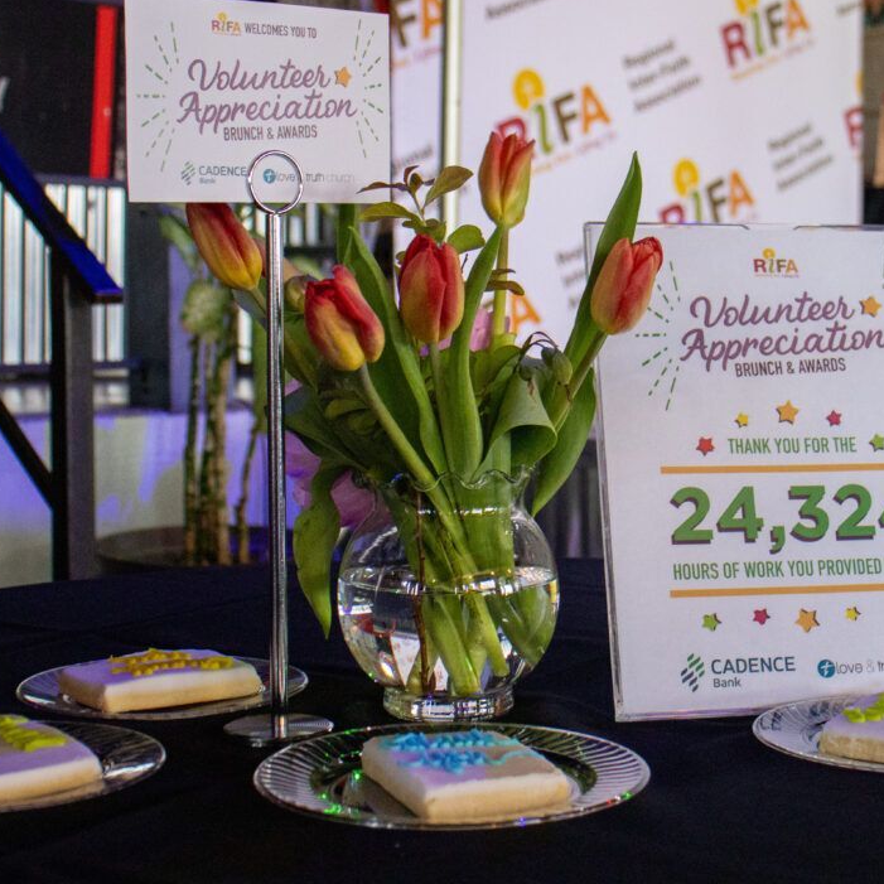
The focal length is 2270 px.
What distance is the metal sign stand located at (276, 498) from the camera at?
1.26 meters.
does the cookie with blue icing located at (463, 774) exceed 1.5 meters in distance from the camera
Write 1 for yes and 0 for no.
0
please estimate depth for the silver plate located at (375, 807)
1.10 meters.
